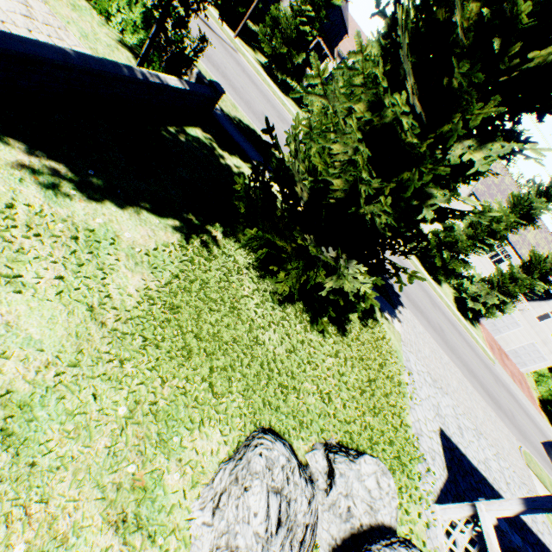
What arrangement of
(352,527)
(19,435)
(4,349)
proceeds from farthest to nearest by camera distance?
(352,527) > (4,349) > (19,435)

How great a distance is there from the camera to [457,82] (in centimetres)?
353

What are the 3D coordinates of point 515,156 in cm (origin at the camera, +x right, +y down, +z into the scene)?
(351, -175, 404)

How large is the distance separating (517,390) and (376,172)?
3160 cm

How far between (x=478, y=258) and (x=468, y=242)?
526 inches

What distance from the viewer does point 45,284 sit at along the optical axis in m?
3.25

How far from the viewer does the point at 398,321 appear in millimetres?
11562

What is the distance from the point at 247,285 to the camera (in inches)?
234

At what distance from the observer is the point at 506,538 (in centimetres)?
579

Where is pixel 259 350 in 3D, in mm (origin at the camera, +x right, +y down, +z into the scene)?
(-307, 1362, 5039)

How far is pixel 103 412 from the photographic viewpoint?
9.75ft

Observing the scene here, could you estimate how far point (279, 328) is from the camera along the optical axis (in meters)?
5.87

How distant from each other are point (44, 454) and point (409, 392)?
9155mm

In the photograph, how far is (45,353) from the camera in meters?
2.91

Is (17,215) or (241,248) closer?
(17,215)

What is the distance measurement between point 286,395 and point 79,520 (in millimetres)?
3176

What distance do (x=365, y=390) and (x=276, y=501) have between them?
14.2 ft

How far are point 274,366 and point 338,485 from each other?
6.57 ft

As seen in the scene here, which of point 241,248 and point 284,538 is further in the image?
point 241,248

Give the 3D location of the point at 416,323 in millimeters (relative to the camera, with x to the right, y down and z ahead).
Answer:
(6911, 2318, 13609)

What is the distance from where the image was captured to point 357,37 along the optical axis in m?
4.24

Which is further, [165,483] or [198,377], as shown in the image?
[198,377]

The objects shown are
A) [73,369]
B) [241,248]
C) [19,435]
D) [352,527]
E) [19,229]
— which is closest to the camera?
[19,435]
